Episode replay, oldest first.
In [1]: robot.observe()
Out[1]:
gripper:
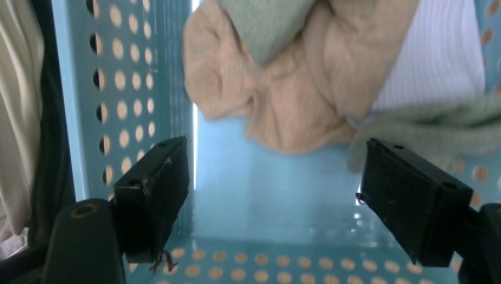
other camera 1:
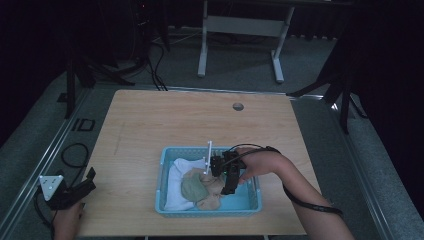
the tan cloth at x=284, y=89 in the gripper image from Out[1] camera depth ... 0.17 meters
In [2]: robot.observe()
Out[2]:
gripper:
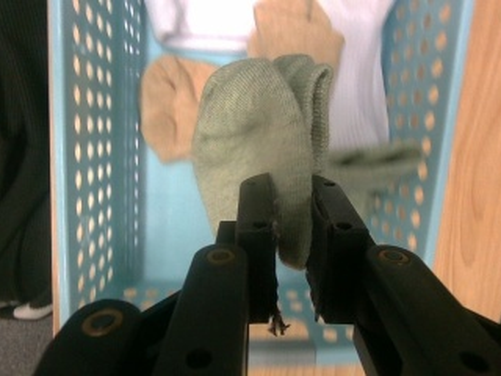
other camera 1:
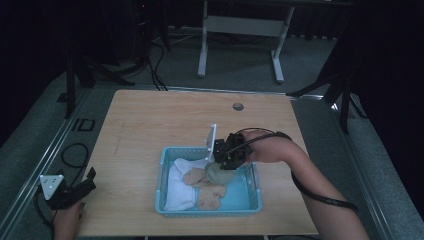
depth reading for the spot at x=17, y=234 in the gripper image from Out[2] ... 0.29 meters
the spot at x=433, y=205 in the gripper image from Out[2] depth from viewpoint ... 0.20 meters
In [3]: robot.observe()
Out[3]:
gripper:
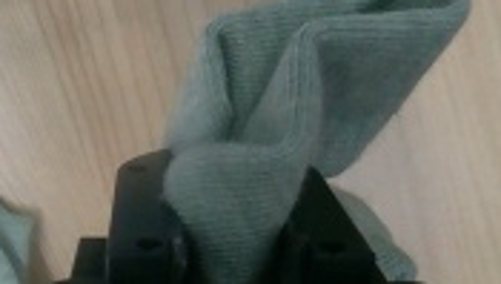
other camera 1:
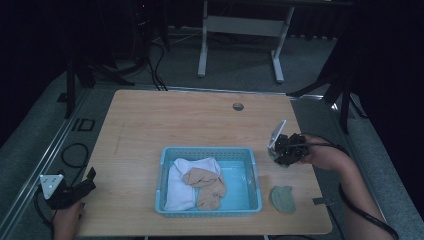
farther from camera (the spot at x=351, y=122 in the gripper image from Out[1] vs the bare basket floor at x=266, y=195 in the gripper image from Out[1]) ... The bare basket floor at x=266, y=195 in the gripper image from Out[1]
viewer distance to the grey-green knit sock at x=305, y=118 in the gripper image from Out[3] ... 0.09 meters
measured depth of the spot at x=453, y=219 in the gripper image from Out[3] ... 0.26 meters
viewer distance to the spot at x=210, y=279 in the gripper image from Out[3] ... 0.09 meters
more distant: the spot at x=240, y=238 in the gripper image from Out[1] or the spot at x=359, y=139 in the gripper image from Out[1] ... The spot at x=240, y=238 in the gripper image from Out[1]
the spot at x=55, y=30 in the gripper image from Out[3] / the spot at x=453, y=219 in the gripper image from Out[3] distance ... 0.17 meters
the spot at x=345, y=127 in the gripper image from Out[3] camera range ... 0.11 meters
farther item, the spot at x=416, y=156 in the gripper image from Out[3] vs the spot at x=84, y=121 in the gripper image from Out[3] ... The spot at x=416, y=156 in the gripper image from Out[3]
